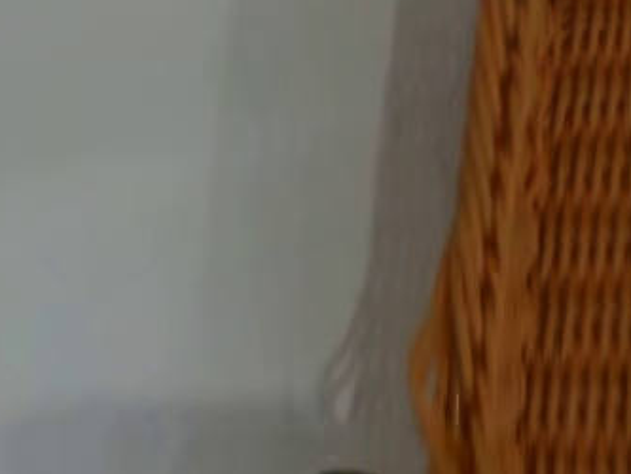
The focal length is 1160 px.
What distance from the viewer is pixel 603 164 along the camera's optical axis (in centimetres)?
36.1

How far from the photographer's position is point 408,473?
1.215ft

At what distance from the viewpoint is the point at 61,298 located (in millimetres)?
375

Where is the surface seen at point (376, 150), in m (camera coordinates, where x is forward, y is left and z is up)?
(0.400, -0.020, 0.029)

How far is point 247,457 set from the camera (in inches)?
14.42

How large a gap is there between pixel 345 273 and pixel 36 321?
0.338ft

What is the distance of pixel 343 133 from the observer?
0.401 meters

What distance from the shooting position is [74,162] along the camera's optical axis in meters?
0.389

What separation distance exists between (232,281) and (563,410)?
0.113m

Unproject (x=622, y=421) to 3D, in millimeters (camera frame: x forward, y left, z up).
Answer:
(340, -87, -53)

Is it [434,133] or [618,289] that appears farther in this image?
[434,133]

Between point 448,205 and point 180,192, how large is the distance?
0.090 m

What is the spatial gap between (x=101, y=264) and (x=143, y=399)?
0.155 ft

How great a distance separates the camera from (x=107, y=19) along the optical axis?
0.405m

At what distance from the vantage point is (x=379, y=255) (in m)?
0.389

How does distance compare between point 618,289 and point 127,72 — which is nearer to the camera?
point 618,289

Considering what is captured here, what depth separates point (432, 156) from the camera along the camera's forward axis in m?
0.401

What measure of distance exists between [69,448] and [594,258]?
0.171m

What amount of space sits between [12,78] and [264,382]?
136mm

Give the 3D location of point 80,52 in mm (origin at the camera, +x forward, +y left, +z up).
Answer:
(401, 81, 64)
